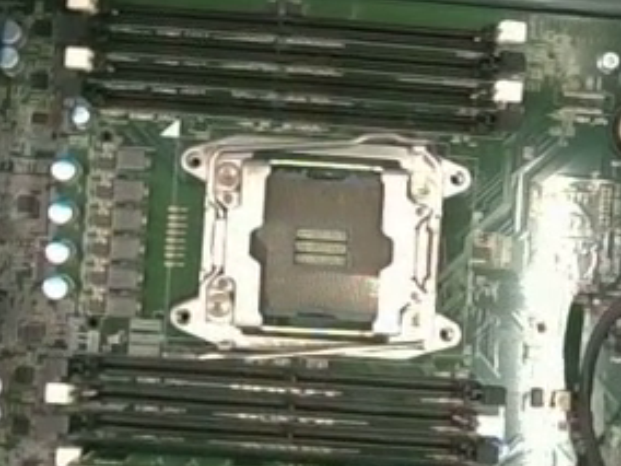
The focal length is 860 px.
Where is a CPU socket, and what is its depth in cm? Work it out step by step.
Pixel: (320, 239)
Edges: (204, 237), (437, 249)
Size in the image = √((437 − 204)² + (249 − 237)²) = 233 px
True size ≈ 8.3 cm
Distance = focal length × true size ÷ size in the image = 860 × 8.3 ÷ 233 = 30.6 cm
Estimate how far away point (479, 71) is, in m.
0.306
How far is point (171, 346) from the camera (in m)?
0.309
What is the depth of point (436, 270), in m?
0.309
